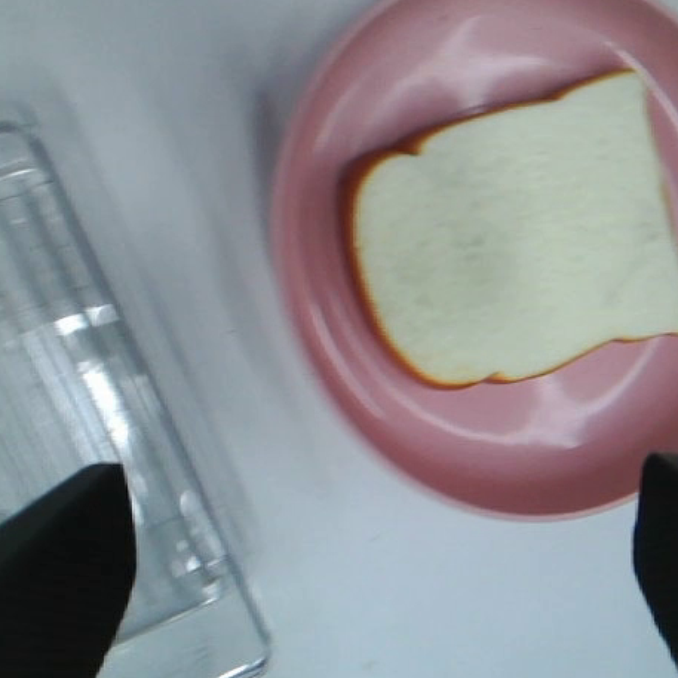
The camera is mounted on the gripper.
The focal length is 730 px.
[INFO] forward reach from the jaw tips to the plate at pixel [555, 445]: 167 millimeters
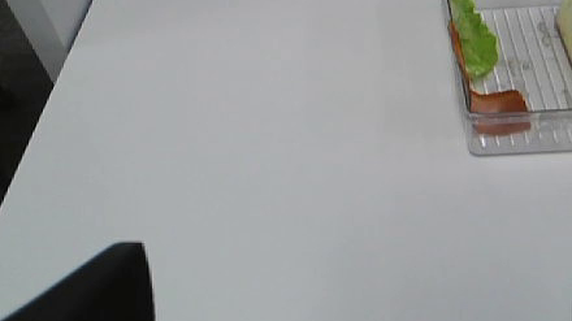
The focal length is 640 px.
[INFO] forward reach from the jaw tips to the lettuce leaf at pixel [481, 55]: 405 millimeters
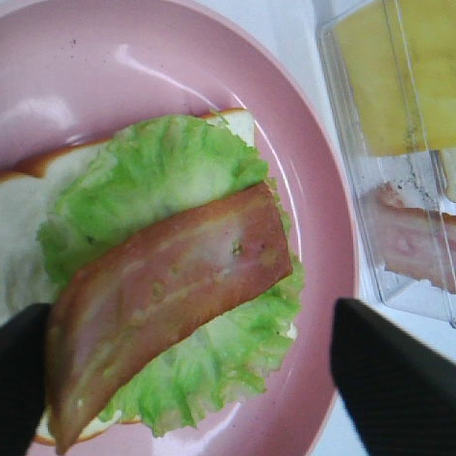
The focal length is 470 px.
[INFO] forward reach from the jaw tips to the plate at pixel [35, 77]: 73 millimeters
